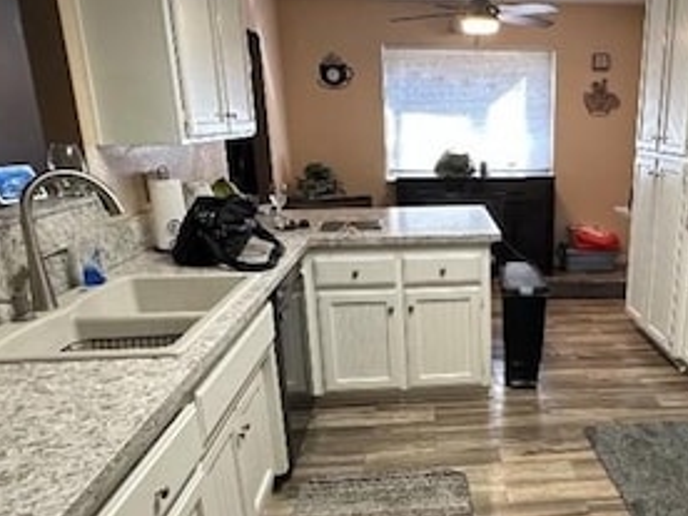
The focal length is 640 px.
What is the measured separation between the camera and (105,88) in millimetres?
2647

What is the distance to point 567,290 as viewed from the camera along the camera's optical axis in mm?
5053

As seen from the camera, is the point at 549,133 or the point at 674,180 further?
the point at 549,133

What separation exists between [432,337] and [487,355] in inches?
11.8

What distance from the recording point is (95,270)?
2.35 m

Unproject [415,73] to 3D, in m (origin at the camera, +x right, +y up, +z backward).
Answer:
(0.73, 1.67, -6.03)

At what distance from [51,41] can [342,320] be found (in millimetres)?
1525

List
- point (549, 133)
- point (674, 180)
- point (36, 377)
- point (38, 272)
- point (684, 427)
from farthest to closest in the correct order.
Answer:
point (549, 133), point (674, 180), point (684, 427), point (38, 272), point (36, 377)

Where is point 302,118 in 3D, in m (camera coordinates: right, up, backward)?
(-0.26, 1.23, -6.15)

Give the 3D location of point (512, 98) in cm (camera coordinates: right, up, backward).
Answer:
(163, 149, -594)

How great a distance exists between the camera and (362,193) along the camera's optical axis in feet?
20.2

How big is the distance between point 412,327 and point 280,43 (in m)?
3.70

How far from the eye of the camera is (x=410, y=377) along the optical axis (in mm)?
3211

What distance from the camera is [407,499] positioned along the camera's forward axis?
8.00ft

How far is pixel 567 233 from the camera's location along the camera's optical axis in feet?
19.3

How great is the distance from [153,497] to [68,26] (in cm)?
184

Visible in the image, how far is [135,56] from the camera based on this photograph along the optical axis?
8.56 ft

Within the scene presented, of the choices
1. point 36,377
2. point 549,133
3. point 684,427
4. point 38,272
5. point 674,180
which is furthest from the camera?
point 549,133

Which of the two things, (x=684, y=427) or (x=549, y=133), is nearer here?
(x=684, y=427)

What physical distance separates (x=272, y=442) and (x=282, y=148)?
3820mm

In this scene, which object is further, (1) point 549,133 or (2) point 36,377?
(1) point 549,133

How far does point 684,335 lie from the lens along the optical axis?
316cm

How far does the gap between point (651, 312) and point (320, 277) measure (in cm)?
208
